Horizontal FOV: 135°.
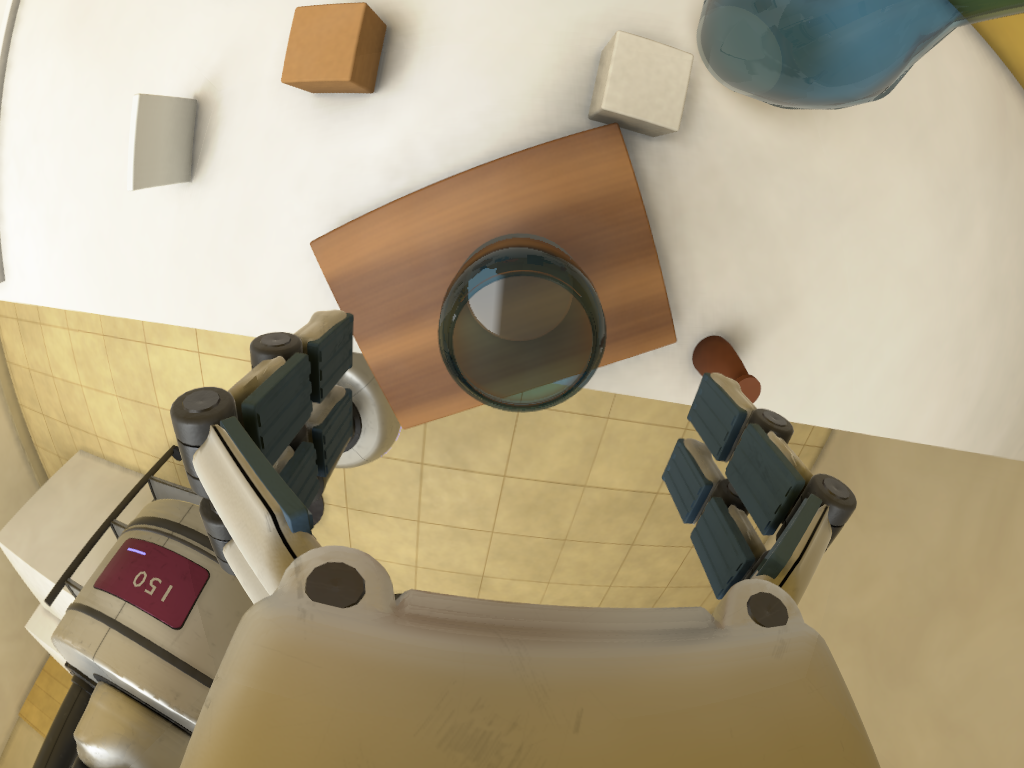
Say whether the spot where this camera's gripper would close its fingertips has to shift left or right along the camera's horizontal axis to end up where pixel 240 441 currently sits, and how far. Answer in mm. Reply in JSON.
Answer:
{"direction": "left", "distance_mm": 53}

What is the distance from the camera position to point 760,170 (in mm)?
268

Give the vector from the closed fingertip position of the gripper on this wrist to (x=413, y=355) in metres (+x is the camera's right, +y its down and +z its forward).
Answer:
(-0.074, -0.027, 0.156)

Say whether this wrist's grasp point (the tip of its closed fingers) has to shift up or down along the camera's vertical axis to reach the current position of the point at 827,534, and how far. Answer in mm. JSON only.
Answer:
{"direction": "down", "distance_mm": 28}

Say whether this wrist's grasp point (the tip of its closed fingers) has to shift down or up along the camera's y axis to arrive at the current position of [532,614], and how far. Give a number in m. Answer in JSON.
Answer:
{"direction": "down", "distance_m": 0.024}

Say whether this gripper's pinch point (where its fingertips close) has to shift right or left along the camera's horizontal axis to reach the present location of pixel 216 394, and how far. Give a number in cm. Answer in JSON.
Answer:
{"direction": "left", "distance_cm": 6.6}

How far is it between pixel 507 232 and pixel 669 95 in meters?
0.136

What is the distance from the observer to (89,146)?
0.232 metres

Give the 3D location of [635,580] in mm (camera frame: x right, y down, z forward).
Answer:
(579, 922, 1839)

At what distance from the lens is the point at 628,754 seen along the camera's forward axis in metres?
0.032

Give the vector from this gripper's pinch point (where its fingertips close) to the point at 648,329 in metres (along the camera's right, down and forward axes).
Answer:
(0.092, -0.045, 0.147)

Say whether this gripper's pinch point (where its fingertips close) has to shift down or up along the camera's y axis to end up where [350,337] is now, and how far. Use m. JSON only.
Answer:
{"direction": "up", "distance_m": 0.022}

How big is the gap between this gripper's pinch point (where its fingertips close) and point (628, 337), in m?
0.173

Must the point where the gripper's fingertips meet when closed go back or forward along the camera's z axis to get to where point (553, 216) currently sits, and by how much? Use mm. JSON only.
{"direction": "forward", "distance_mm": 112}

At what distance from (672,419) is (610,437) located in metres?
0.228

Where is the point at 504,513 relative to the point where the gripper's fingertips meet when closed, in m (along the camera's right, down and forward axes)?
(-0.033, 0.492, 1.475)

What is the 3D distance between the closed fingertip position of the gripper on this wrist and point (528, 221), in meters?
0.158

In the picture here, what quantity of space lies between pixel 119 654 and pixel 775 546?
0.531m

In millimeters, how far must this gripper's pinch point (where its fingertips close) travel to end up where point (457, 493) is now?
1499

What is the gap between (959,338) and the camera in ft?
1.061
